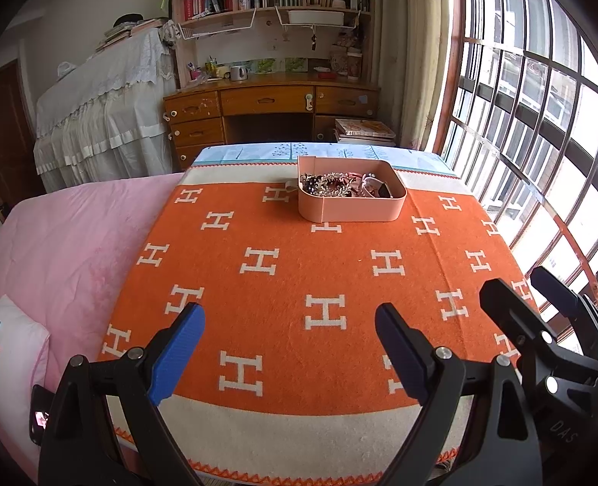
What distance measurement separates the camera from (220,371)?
0.205 meters

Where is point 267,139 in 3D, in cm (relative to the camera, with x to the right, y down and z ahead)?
(-20.4, -68.2, 144.1)

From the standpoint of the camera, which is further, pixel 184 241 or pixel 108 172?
pixel 108 172

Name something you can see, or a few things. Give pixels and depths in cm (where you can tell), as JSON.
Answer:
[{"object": "barred window", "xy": [534, 130]}, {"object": "pink box", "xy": [358, 210], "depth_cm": 34.1}, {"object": "white pillow", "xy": [14, 352]}, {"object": "cloth-covered piano", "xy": [106, 122], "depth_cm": 92.1}, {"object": "wooden desk", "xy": [270, 107], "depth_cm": 108.0}, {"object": "pink bedspread", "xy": [67, 256]}]

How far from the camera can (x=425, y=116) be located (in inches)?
26.68

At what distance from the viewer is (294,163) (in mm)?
484

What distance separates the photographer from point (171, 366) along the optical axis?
7.0 centimetres

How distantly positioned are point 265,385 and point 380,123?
3.833ft

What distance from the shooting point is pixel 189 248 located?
1.043ft

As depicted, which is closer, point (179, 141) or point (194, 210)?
point (194, 210)

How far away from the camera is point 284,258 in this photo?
0.308 meters

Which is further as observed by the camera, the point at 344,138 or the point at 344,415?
the point at 344,138

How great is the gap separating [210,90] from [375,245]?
1.189 meters

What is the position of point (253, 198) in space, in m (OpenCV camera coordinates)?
(-0.078, -0.077, 0.398)

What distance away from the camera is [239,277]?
286 mm

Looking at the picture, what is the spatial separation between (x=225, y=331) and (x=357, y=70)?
1.555 m

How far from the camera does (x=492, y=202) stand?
66.8 cm

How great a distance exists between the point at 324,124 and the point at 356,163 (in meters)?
0.873
